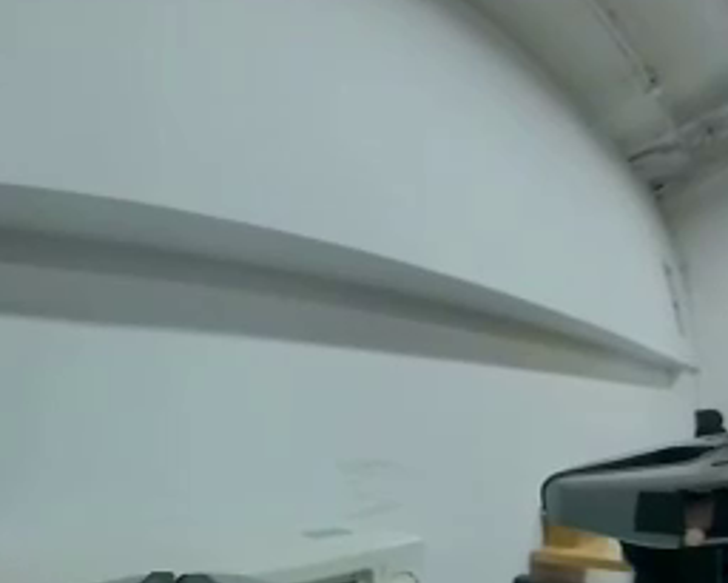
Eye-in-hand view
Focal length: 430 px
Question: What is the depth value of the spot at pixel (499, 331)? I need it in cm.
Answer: 153.7 cm

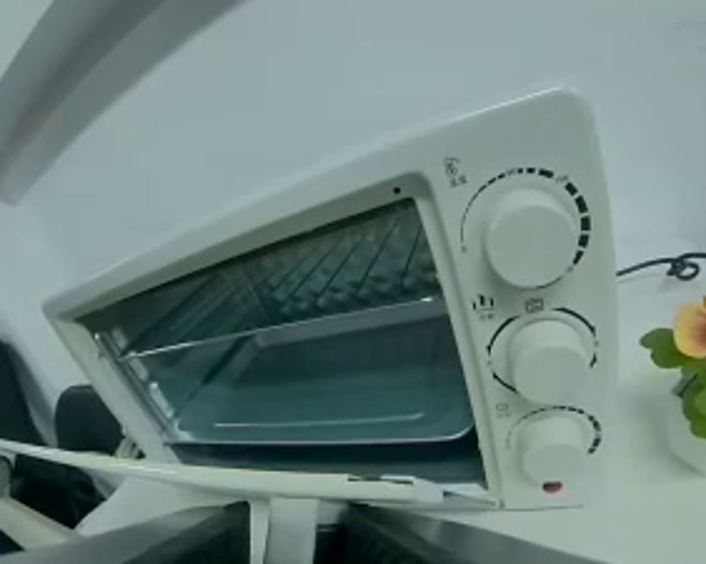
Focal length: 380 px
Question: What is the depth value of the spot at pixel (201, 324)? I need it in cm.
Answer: 43.3 cm

